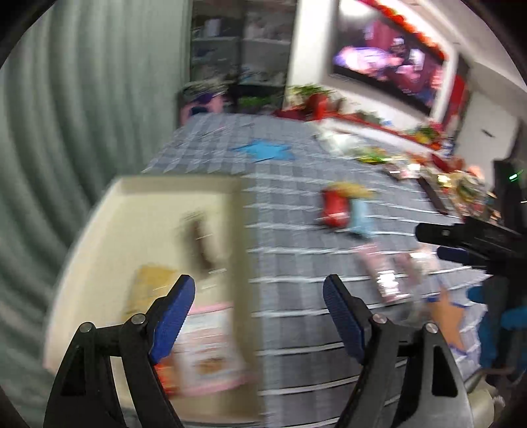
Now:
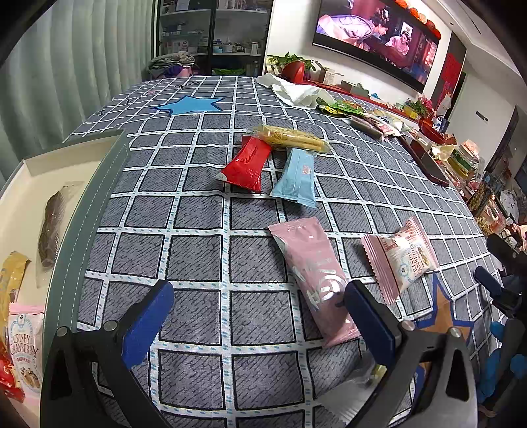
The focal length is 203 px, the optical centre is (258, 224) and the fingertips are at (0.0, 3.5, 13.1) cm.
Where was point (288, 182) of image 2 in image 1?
[356, 222]
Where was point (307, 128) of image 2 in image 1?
[355, 179]
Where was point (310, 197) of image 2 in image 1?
[369, 231]
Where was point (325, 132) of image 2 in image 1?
[366, 181]
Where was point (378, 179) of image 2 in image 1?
[403, 216]
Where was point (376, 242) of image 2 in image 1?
[406, 256]
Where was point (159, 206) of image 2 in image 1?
[285, 236]
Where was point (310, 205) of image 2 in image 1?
[370, 236]
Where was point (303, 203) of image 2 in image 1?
[365, 235]
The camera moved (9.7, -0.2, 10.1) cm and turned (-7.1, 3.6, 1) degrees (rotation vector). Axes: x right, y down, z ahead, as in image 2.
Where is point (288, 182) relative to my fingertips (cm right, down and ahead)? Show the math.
Match in image 1: (356, 222)
Lens distortion: too large to triangulate
Depth ≈ 16.3 cm
Right of the camera = (x - centre x) × depth / focal length = (288 - 258) × 16.3 / 203 = 2.4 cm
Down from the camera = (y - centre y) × depth / focal length = (182 - 224) × 16.3 / 203 = -3.4 cm
Offset = (right, down, depth) - fingertips = (2.4, -3.4, 16.3) - (0.0, 3.5, 13.1) = (2.4, -6.9, 3.2) cm
Would the fingertips close on that exact spot? no
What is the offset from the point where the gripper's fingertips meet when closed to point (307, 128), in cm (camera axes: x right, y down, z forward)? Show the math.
Match in image 1: (355, 179)
Lens distortion: too large to triangulate
Depth ≈ 25.2 cm
Right of the camera ≈ 6.8 cm
Down from the camera ≈ -13.3 cm
Offset = (right, down, depth) - fingertips = (6.8, -13.3, 25.2) - (0.0, 3.5, 13.1) = (6.8, -16.8, 12.1) cm
Would the fingertips close on that exact spot? no
